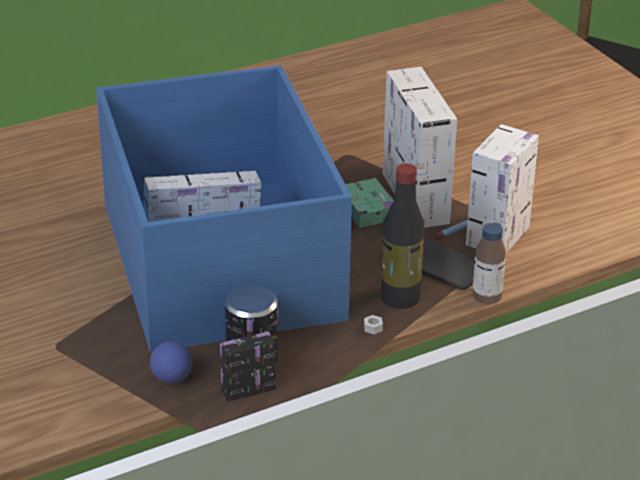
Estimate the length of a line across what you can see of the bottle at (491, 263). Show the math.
True size: about 4.3 cm
Edges: (475, 262), (504, 264)
Size in the image = sqrt((504 - 475)^2 + (264 - 262)^2) = 29 px
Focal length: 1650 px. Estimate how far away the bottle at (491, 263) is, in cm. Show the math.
Distance = focal length * true size / size in the image = 1650 * 4.3 / 29 = 244.7 cm
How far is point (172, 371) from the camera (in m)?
2.309
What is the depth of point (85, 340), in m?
2.424
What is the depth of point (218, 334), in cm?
241.9
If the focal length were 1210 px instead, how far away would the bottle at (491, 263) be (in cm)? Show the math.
Distance = focal length * true size / size in the image = 1210 * 4.3 / 29 = 179.4 cm
